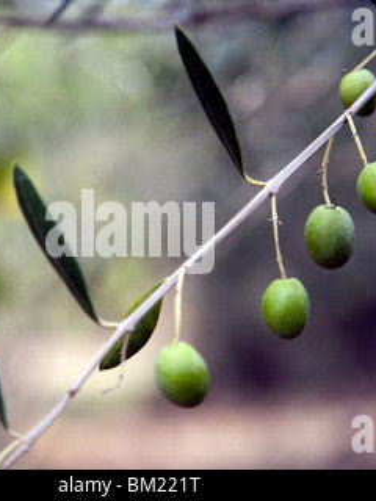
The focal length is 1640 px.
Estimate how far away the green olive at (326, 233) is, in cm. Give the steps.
Endpoints: (332, 205), (332, 270)
Actual size ≈ 2.0 cm
Size in pixels = 270 - 205 = 65 px
Distance from the camera = focal length · actual size / size in pixels = 1640 · 2.0 / 65 = 50.5 cm
